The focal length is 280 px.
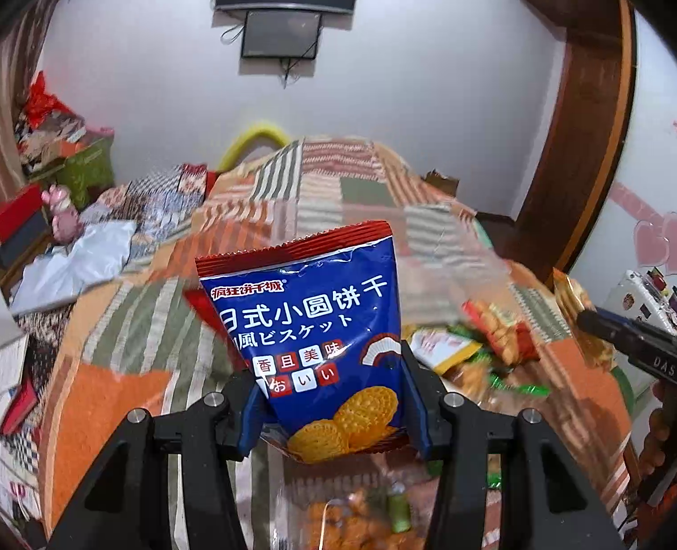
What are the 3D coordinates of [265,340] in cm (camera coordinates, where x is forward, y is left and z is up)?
(9.3, 2.6, -2.3)

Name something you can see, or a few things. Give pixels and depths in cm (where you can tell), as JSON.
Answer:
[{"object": "patchwork bedspread", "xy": [111, 391]}, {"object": "green box", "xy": [89, 172]}, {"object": "blue biscuit bag", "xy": [310, 342], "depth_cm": 9.4}, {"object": "wall-mounted screen", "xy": [281, 32]}]

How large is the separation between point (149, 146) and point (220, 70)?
2.020ft

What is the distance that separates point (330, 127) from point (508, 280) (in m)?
1.42

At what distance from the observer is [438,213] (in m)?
0.52

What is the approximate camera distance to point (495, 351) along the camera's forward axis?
221 millimetres

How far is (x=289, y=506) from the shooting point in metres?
0.13

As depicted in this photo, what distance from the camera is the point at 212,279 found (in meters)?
0.11

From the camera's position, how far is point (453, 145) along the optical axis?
164.9 centimetres

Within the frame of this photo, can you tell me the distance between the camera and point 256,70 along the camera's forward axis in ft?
3.72

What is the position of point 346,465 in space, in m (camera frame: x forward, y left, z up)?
(0.158, -0.006, -0.133)

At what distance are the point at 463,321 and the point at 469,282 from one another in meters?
0.10

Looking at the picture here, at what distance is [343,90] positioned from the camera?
4.299 ft

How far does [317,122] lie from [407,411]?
1.63m

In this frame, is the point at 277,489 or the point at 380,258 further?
the point at 277,489

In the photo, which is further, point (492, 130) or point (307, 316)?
point (492, 130)

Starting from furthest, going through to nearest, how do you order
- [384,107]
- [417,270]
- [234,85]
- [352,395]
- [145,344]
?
[384,107]
[234,85]
[417,270]
[145,344]
[352,395]

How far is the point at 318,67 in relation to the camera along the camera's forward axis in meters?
1.19
